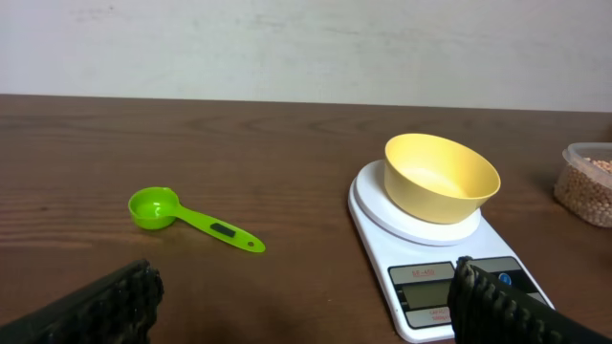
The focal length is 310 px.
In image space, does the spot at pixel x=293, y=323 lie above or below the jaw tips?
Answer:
Below
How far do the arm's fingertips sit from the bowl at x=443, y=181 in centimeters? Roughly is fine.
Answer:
Approx. 32 cm
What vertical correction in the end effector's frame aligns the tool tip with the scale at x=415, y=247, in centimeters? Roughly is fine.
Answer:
13 cm down
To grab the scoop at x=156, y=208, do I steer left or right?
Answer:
Left
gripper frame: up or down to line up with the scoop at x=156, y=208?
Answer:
Down
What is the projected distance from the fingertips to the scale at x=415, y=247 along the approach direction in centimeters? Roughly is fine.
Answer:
Approx. 17 cm
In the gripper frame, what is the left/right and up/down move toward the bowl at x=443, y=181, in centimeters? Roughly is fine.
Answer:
16 cm right, 10 cm down
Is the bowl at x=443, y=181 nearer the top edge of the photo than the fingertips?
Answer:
Yes
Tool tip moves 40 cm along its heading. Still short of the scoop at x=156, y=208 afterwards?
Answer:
No
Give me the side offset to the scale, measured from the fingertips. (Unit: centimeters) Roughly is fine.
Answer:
10 cm right
